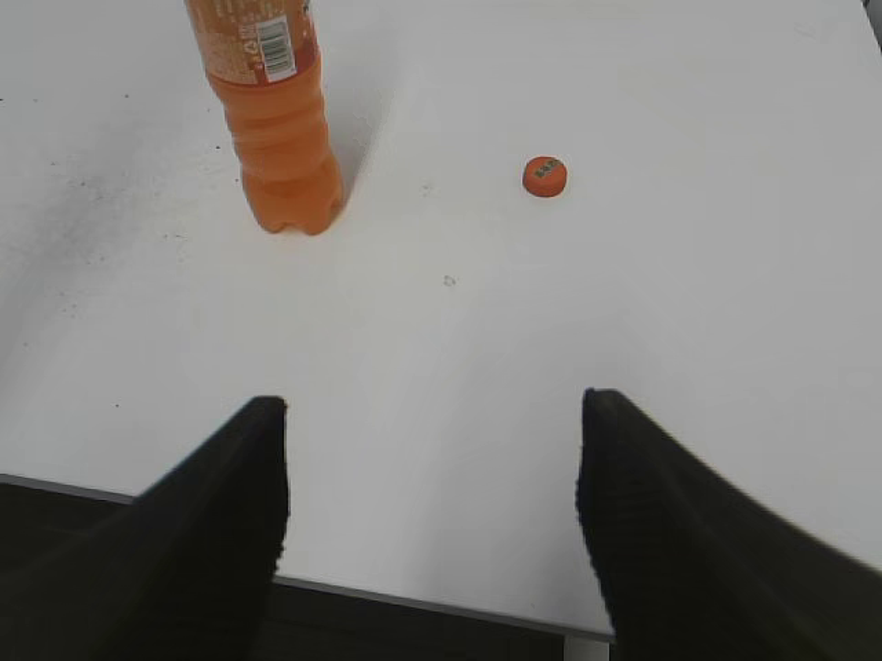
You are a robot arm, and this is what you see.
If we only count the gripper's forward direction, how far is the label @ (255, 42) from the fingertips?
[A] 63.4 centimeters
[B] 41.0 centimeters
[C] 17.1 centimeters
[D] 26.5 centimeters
D

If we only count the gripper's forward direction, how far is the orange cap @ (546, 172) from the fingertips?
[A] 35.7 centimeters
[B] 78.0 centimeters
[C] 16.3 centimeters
A

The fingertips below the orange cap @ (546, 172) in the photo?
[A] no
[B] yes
B

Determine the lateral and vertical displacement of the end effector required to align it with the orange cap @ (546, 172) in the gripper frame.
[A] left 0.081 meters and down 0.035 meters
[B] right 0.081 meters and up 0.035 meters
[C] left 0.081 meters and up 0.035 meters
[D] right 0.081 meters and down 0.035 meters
D

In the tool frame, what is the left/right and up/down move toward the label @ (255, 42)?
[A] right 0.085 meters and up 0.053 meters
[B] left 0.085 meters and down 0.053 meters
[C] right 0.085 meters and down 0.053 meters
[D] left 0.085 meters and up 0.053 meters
D

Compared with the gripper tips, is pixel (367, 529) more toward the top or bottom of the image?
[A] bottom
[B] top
A

